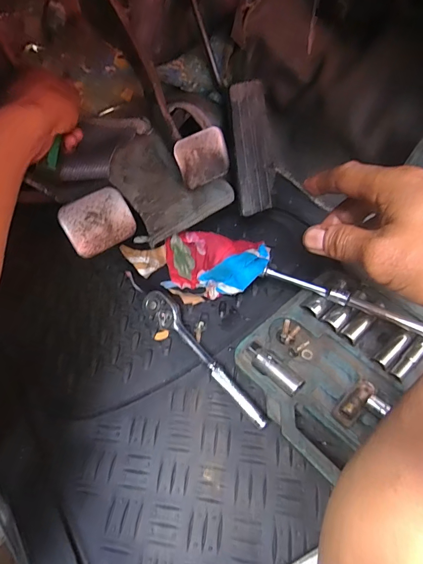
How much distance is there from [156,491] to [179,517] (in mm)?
29

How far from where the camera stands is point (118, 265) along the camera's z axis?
0.455m

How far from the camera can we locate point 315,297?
1.324 ft

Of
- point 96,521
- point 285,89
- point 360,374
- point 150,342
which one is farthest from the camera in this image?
point 285,89

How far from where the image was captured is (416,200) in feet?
0.622

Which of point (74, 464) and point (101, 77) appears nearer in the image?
point (74, 464)

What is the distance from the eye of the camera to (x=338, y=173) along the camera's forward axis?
0.806ft

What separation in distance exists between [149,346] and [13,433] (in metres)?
0.152

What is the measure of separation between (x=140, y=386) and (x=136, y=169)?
231 millimetres

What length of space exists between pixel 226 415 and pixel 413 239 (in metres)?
0.244

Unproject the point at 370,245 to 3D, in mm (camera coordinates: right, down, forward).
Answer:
(90, -21, 201)

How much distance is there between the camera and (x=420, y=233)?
181mm

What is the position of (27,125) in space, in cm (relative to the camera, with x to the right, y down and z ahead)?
(-13.8, -11.7, 26.8)

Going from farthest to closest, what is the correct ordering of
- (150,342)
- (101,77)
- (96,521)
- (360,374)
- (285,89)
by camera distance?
1. (285,89)
2. (101,77)
3. (150,342)
4. (360,374)
5. (96,521)

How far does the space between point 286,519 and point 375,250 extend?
24.5 centimetres

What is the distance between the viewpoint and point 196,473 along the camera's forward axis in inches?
12.66

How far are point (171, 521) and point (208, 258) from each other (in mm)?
259

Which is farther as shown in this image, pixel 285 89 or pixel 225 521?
pixel 285 89

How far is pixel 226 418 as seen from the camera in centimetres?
34.9

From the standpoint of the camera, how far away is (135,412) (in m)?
0.360

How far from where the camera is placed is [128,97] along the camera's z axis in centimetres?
48.7

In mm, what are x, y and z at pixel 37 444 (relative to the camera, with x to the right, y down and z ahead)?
(-163, 152, 333)
